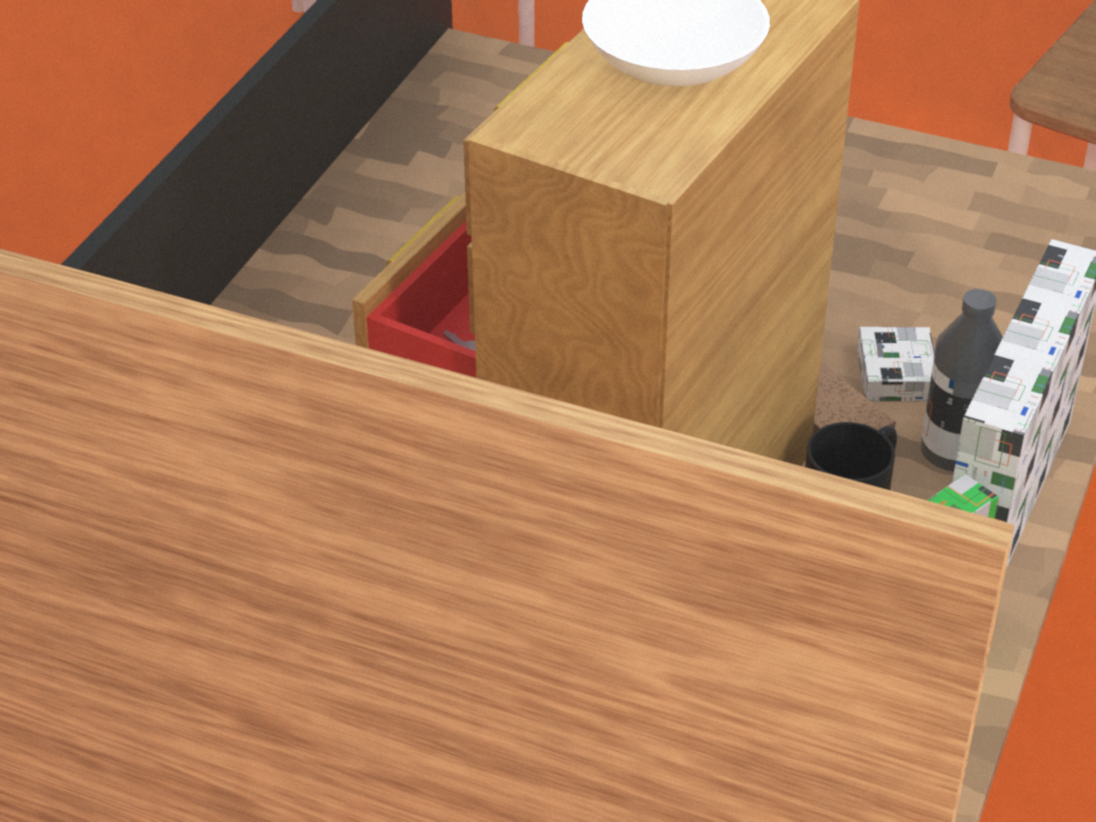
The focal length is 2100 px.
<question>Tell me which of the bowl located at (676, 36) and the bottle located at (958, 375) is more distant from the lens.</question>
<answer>the bottle</answer>
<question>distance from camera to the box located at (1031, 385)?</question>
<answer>Estimated at 5.9 feet.</answer>
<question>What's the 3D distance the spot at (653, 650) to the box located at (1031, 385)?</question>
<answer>Just about 2.1 feet.</answer>
